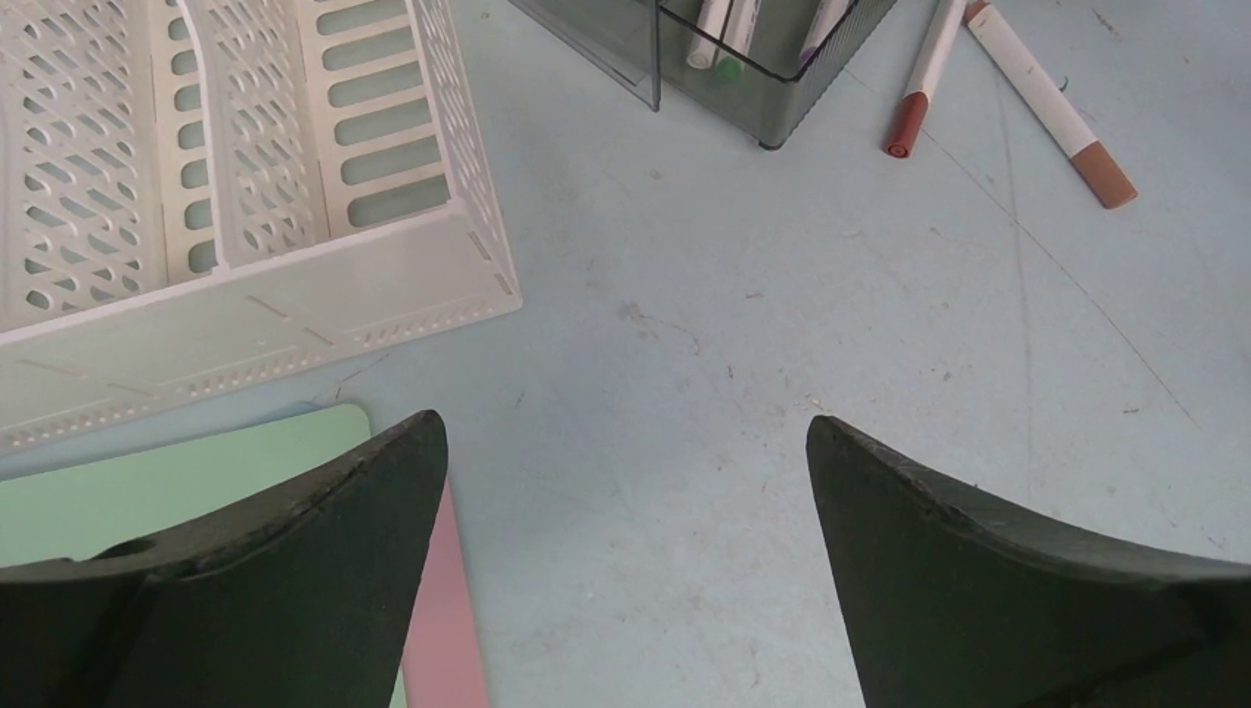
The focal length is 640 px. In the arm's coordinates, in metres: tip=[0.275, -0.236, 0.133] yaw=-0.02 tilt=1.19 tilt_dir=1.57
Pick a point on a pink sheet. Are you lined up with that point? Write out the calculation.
Pink sheet: pixel (444, 604)
Spot straight below the gripper: (639, 486)
Error right in the image ≈ -0.080 m
Error up in the image ≈ -0.047 m
Image right, in the arm's axes = (cos(yaw), sin(yaw)) = (cos(-0.02), sin(-0.02)) = (1.000, -0.020)
Image up, in the arm's axes = (-sin(yaw), cos(yaw)) = (0.020, 1.000)
Move = error right · image right + error up · image up = -0.080 · (1.000, -0.020) + (-0.047) · (0.020, 1.000) = (-0.081, -0.045) m
New position = tip + move = (0.275, -0.236) + (-0.081, -0.045) = (0.194, -0.281) m
Distance to move = √((-0.081)² + (-0.045)²) = 0.093 m
Lined up (within 0.02 m)? 0.093 ≥ 0.02, so no
